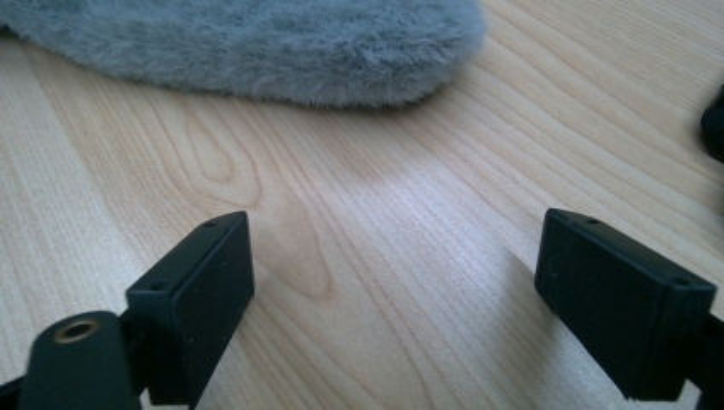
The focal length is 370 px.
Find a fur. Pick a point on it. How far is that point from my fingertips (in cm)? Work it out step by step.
Where the fingertips would meet: at (390, 226), depth ≈ 11.2 cm
Fur: at (333, 53), depth ≈ 10.8 cm
Forward = object depth − fingertip depth = 10.8 − 11.2 = -0.4 cm
Right of the fingertips ≈ -1.7 cm
Down from the fingertips ≈ -5.1 cm
Distance = √(forward² + right² + down²) = √((-0.4)² + (-1.7)² + (-5.1)²) = 5.4 cm
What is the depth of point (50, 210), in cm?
11.3
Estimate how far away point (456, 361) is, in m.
0.09
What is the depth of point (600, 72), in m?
0.14
